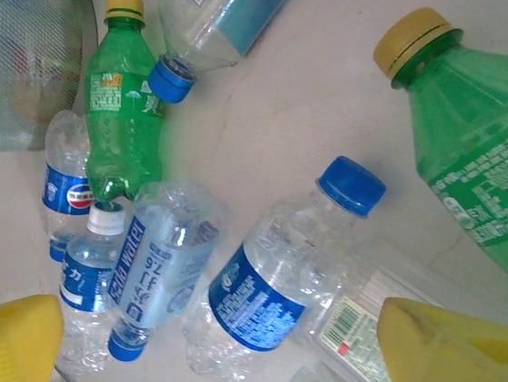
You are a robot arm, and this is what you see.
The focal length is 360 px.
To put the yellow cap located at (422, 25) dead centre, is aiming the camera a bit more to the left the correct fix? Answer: no
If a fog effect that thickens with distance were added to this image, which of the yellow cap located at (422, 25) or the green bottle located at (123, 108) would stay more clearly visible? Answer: the yellow cap
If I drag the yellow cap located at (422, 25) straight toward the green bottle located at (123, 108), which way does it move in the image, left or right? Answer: left
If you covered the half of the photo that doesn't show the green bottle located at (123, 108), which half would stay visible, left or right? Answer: left
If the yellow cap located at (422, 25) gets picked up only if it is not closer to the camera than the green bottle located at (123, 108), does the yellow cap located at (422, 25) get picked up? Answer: no
